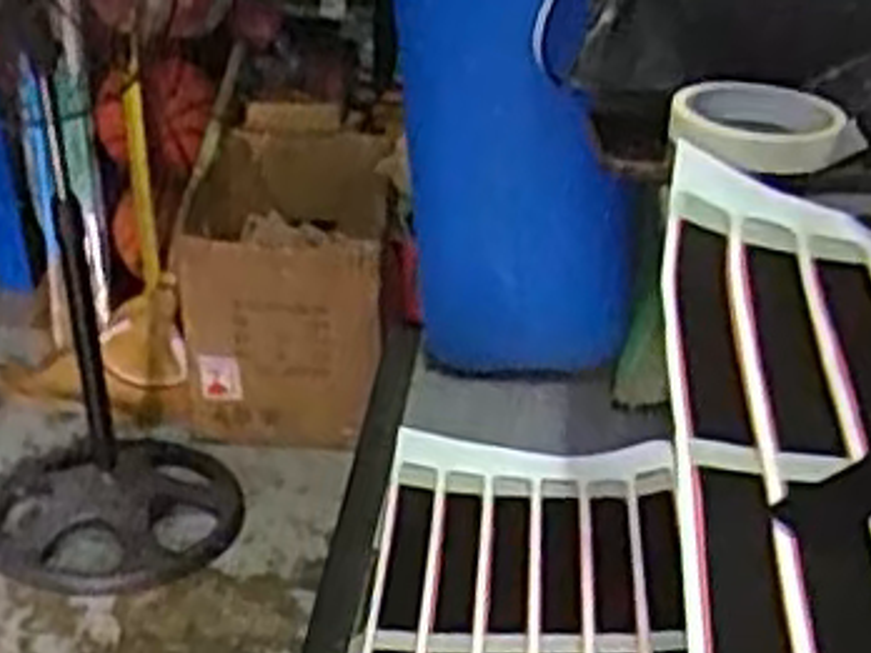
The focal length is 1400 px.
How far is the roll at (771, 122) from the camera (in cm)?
78.1
